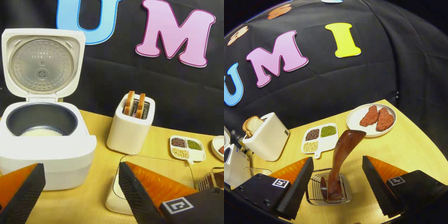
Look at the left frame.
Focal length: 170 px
Find out if point column 161, row 166 is farther than 0.3 m from the camera
Format: JSON Answer: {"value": true}
Any idea how far point column 205, row 132 is from the white toaster at column 131, row 125 (meters)? Round it. Format: JSON Answer: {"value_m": 0.59}
Need depth of the white toaster at column 131, row 125 from the camera. (Unit: meters) Round it. Format: JSON Answer: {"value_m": 0.52}
Checking: how far is point column 205, row 132 from my camera right now (meters)? Round it. Format: JSON Answer: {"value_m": 0.85}
